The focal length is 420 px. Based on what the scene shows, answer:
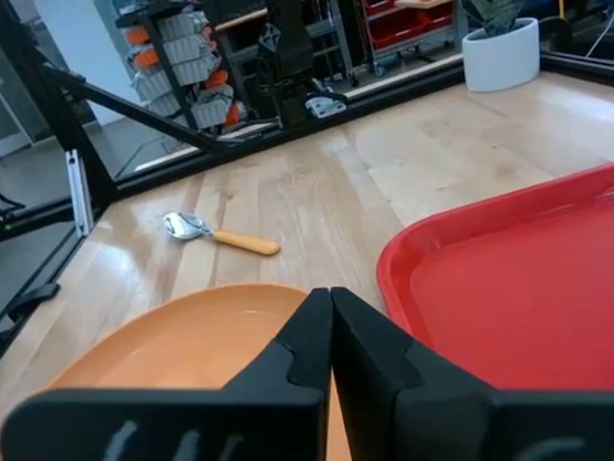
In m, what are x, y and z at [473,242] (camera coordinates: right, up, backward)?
(0.131, -0.010, -0.331)

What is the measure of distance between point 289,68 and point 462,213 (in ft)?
1.315

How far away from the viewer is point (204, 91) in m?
2.657

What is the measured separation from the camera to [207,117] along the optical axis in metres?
2.663

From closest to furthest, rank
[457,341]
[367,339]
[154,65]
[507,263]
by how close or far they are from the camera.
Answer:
[367,339] → [457,341] → [507,263] → [154,65]

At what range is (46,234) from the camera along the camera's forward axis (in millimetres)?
708

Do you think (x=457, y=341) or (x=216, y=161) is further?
(x=216, y=161)

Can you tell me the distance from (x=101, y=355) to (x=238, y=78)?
10.497 ft

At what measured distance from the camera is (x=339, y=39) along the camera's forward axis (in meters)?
3.497

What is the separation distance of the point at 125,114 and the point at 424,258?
1.747ft

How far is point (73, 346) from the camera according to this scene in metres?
0.372

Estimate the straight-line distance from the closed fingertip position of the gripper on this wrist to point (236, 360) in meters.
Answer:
0.209

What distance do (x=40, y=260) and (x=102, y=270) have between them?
0.288 m

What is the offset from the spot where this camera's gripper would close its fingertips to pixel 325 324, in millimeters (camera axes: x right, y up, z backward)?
(-2, 0, 29)

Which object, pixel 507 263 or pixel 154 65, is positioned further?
pixel 154 65

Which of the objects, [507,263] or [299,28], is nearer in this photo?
[507,263]

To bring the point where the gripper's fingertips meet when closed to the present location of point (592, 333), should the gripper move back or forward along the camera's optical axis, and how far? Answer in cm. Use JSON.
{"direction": "forward", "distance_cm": 12.5}

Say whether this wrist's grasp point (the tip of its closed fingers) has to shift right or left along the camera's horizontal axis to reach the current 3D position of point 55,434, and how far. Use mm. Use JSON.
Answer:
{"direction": "left", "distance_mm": 27}

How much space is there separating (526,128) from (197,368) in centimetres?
42.7

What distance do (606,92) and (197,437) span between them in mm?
601

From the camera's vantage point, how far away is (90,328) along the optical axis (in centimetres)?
38.8

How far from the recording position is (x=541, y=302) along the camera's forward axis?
0.859 feet

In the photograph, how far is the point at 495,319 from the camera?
0.857 ft

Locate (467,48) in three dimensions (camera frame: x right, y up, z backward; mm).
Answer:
(228, 260, -596)

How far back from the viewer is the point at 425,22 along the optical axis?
11.580 feet

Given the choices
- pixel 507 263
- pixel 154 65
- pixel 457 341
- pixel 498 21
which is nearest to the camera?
pixel 457 341

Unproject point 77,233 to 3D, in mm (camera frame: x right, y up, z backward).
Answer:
(-350, -5, -608)
